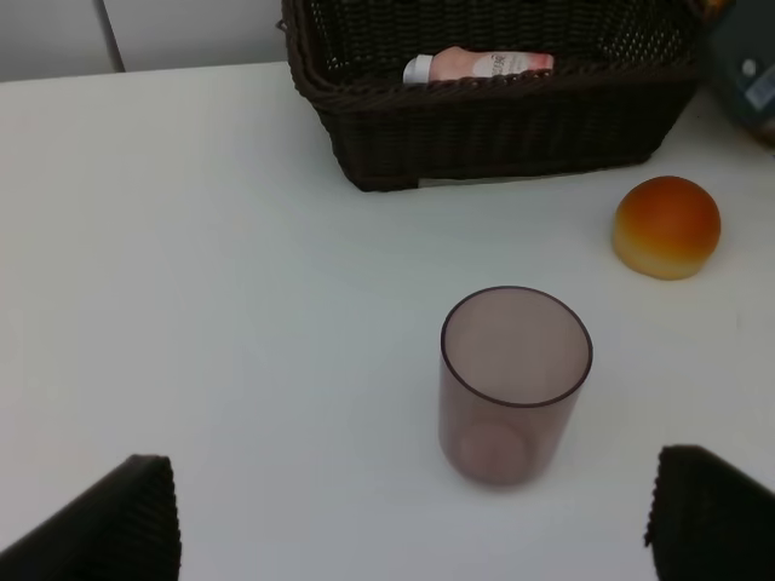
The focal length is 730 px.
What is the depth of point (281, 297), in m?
0.474
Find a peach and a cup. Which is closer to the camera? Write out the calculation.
Peach: pixel (666, 226), depth ≈ 45.7 cm
Cup: pixel (515, 381), depth ≈ 39.4 cm
Depths: 39.4 < 45.7
Closer: cup
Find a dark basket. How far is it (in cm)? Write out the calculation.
Pixel: (509, 128)
Opposite edges: (302, 96), (693, 96)
Apparent size = 693 − 302 = 391 px
Physical size ≈ 25.4 cm
Depth = focal length × physical size / apparent size = 730 × 25.4 / 391 = 47.4 cm
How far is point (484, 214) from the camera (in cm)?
52.3
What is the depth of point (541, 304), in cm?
35.9
